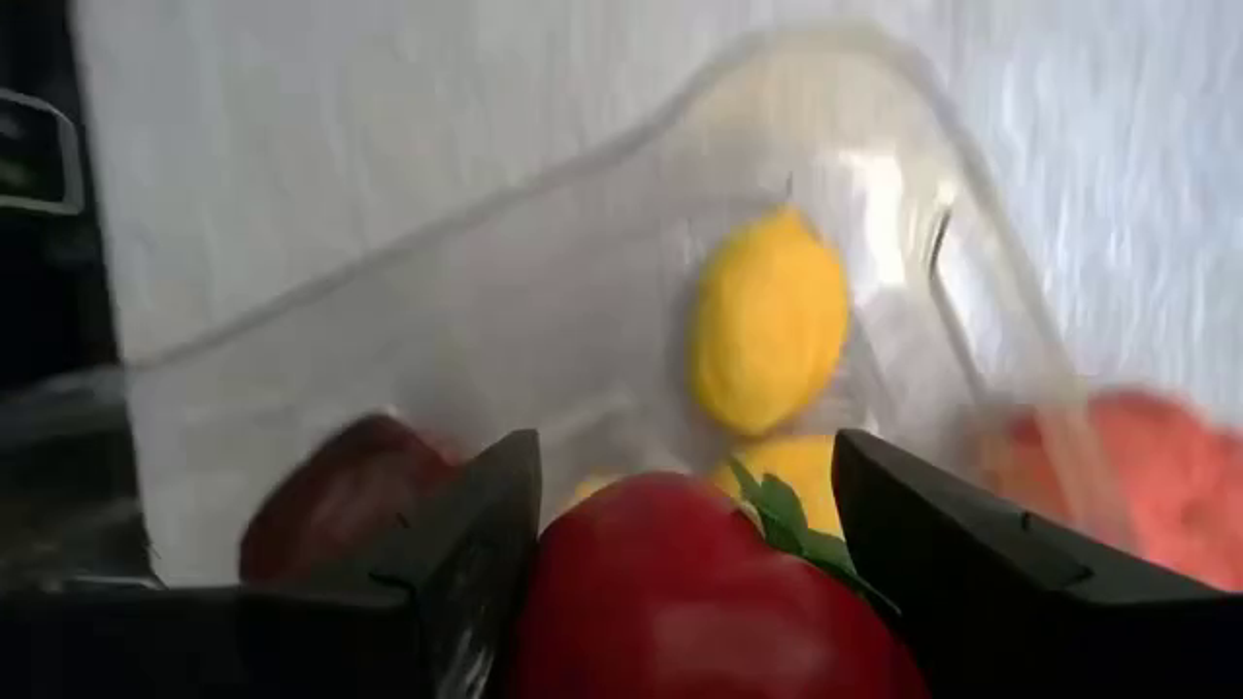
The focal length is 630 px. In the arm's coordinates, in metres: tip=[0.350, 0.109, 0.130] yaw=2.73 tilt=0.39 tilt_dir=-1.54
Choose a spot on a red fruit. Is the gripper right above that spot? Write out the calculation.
Red fruit: pixel (674, 610)
Spot straight below the gripper: (684, 458)
Offset right in the image ≈ 0.003 m
Offset up in the image ≈ -0.010 m
Image right, in the arm's axes = (cos(yaw), sin(yaw)) = (cos(2.73), sin(2.73)) = (-0.916, 0.400)
Image up, in the arm's axes = (-sin(yaw), cos(yaw)) = (-0.400, -0.916)
Move = offset right × image right + offset up × image up = 0.003 × (-0.916, 0.400) + (-0.010) × (-0.400, -0.916) = (0.001, 0.010) m
Target = tip + move = (0.350, 0.109) + (0.001, 0.010) = (0.351, 0.119) m
Length of the move = √(0.001² + 0.010²) = 0.010 m
Lined up (within 0.02 m)? 0.010 < 0.02, so yes
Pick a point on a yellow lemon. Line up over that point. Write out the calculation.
Yellow lemon: pixel (770, 303)
Spot straight below the gripper: (684, 458)
Offset right in the image ≈ 0.020 m
Offset up in the image ≈ 0.033 m
Image right, in the arm's axes = (cos(yaw), sin(yaw)) = (cos(2.73), sin(2.73)) = (-0.916, 0.400)
Image up, in the arm's axes = (-sin(yaw), cos(yaw)) = (-0.400, -0.916)
Move = offset right × image right + offset up × image up = 0.020 × (-0.916, 0.400) + 0.033 × (-0.400, -0.916) = (-0.032, -0.022) m
Target = tip + move = (0.350, 0.109) + (-0.032, -0.022) = (0.318, 0.087) m
Length of the move = √((-0.032)² + (-0.022)²) = 0.039 m
Lined up already (within 0.02 m)? 0.039 ≥ 0.02, so no
